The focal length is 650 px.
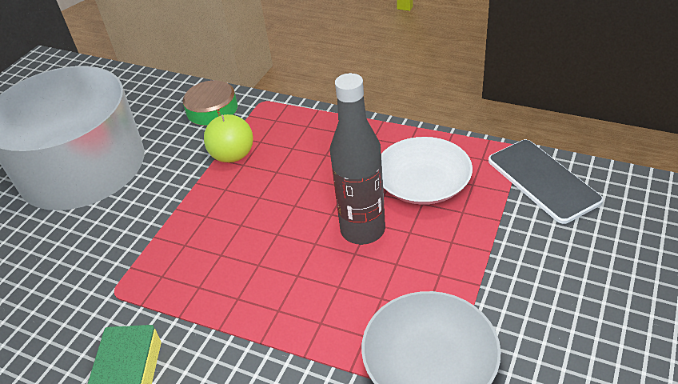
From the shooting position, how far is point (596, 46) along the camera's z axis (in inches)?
76.14

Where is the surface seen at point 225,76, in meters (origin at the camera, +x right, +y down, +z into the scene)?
(-0.404, -0.410, 2.320)

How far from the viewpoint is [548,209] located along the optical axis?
84.4cm

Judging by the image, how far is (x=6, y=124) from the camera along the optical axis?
3.215 feet

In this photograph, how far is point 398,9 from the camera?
2714mm

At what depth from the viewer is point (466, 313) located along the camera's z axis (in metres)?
0.725

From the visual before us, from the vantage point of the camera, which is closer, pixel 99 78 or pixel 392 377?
pixel 392 377

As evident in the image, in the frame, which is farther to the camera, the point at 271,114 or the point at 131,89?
the point at 131,89

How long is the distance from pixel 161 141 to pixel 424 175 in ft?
1.390

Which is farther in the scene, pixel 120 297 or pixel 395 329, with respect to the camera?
pixel 120 297

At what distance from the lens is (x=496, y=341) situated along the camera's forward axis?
0.687 m

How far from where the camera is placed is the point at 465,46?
247.7 cm

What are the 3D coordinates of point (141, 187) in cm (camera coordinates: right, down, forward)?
(-29.0, -0.6, 96.2)

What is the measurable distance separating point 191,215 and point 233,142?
0.392 ft

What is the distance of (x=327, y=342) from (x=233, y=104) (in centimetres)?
47.0

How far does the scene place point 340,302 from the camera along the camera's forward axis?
77.8 centimetres

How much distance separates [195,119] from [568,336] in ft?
2.113
